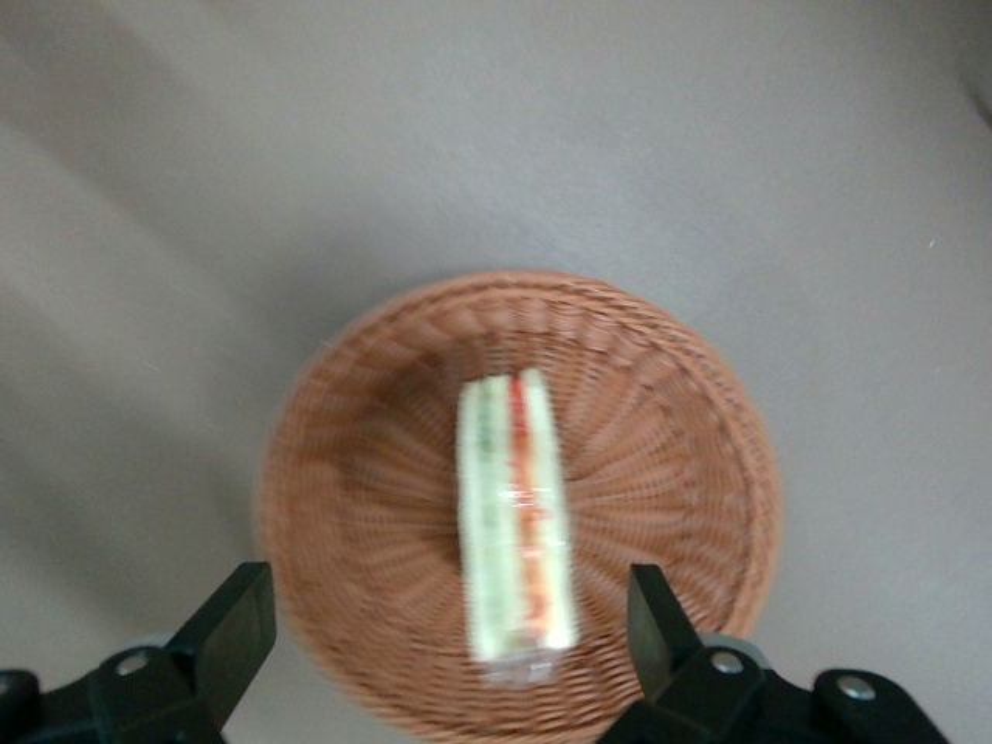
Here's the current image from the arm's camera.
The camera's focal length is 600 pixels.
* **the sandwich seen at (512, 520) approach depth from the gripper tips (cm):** 12.5
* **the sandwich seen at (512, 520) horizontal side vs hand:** right
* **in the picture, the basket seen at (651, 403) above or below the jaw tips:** above
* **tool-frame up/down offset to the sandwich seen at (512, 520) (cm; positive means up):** -3.7
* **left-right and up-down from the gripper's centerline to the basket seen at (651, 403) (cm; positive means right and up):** (10.6, 0.4)
